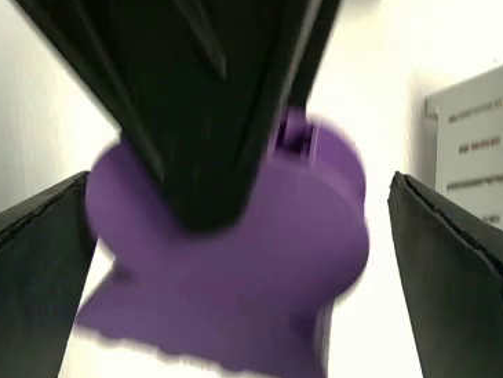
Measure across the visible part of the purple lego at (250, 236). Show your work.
Real size ≈ 6.4 cm
Edge pixels: (86, 194), (362, 266)
Size in the image = √((362 - 86)² + (266 - 194)²) = 285 px
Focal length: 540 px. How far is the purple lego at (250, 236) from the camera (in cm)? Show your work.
Distance = focal length × real size / size in the image = 540 × 6.4 / 285 = 12.1 cm
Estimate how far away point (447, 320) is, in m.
0.10
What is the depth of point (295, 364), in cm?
12.7
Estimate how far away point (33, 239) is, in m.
0.11
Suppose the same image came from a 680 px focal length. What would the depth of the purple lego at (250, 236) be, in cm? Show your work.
Distance = focal length × real size / size in the image = 680 × 6.4 / 285 = 15.3 cm
